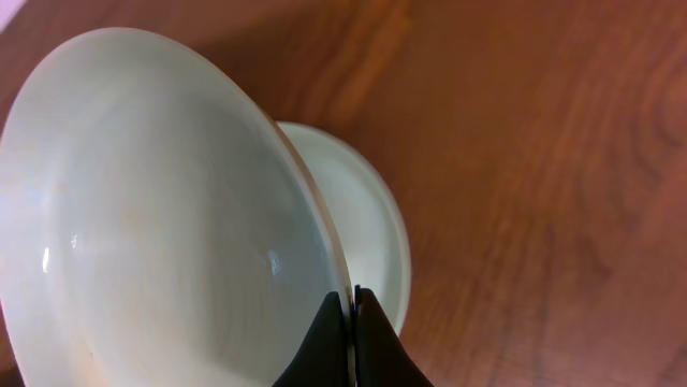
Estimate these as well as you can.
Q1. How far is the surface at (383, 328) from the surface at (410, 126)? No need to be exact.
A1. It's about 0.18 m.

Q2. So how far away from us is the surface at (600, 122) in this picture? No need to be exact.
A2. Around 0.21 m.

Q3. Need depth of the surface at (502, 156) from the camera. No need to be exact.
A3. Approximately 0.22 m.

